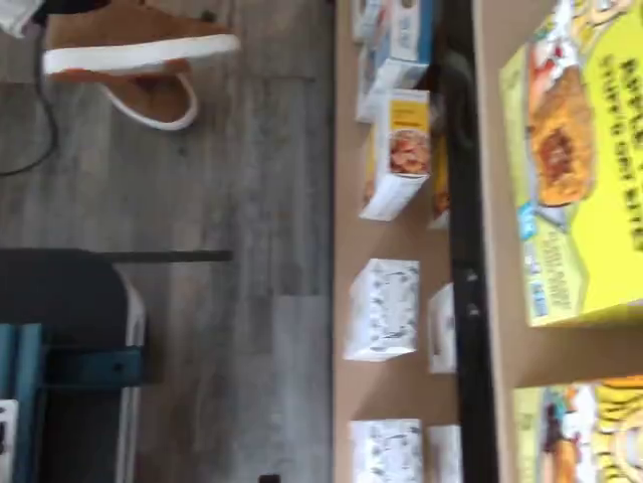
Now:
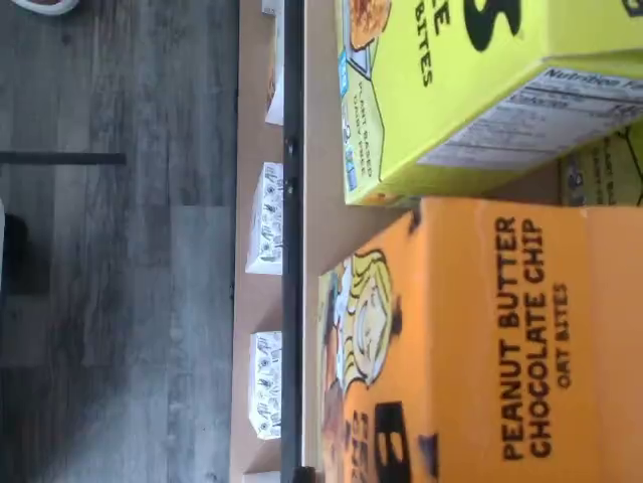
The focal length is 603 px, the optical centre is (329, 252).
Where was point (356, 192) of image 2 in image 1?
[546, 318]
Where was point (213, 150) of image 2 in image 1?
[310, 245]
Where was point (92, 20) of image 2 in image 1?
[205, 133]
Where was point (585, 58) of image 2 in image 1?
out of view
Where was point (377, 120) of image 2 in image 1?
[578, 266]
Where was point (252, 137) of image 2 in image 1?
[348, 233]
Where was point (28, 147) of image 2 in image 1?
[148, 246]
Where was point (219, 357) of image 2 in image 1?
[318, 444]
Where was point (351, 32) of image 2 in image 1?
[539, 191]
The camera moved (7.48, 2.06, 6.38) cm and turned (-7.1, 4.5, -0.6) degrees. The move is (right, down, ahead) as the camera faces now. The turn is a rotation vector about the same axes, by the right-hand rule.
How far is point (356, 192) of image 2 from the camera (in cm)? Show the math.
In image 1: (546, 318)
Lens distortion: small
Without the rotation = (546, 318) rotated by (7.1, -4.5, 0.6) degrees = (492, 244)
Disparity in x = 492 - 356 = 136 px
Pixels from centre = 492 - 329 = 163 px
Depth = (focal length × move right - pixels from centre × move ahead) / disparity = (603 × 7.48 - 163 × 6.38) / 136 = (4510.44 - 1039.94) / 136 = 3470.5 / 136 = 25.5 cm
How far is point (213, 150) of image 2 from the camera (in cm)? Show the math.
In image 1: (310, 245)
Lens distortion: small
Without the rotation = (310, 245) rotated by (7.1, -4.5, 0.6) degrees = (262, 169)
Disparity in x = 262 - 213 = 49 px
Pixels from centre = 262 - 329 = -67 px
Depth = (focal length × move right - pixels from centre × move ahead) / disparity = (603 × 7.48 - (-67) × 6.38) / 49 = (4510.44 - (-427.46)) / 49 = 4937.9 / 49 = 100.8 cm
